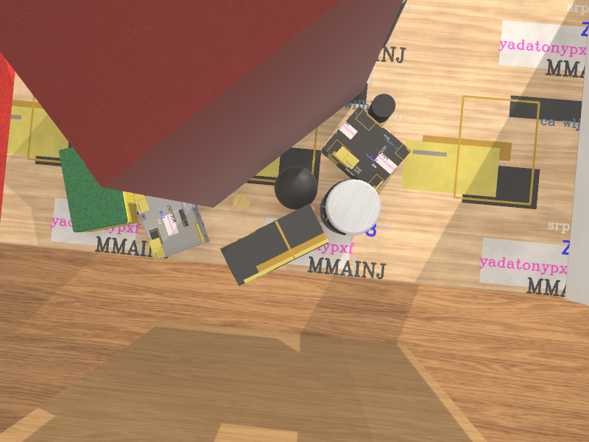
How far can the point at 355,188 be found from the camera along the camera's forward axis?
388 millimetres

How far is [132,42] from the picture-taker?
222 mm

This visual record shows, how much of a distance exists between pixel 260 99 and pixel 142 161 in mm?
99

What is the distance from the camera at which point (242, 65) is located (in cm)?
22.0

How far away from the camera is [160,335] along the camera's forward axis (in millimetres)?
1056

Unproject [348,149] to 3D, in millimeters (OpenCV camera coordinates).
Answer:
(71, -94, 465)

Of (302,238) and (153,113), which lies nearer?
(153,113)

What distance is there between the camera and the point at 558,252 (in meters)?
0.485

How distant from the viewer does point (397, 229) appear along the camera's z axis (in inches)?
19.30

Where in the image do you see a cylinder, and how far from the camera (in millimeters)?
(382, 107), 466 millimeters

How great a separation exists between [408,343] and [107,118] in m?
1.181

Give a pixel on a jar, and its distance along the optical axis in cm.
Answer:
[350,208], 38.8 cm

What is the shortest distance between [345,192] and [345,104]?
0.167 metres

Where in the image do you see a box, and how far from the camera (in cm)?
(365,149), 46.4 cm

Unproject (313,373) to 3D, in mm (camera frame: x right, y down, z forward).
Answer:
(47, 380, 890)

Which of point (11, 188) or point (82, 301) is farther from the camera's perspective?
point (82, 301)

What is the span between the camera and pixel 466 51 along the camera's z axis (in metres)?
0.490

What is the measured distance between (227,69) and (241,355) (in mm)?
876

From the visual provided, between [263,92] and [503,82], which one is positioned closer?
[263,92]

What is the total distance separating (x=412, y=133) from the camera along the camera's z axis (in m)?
0.491

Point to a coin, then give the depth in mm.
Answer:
(241, 202), 494 mm
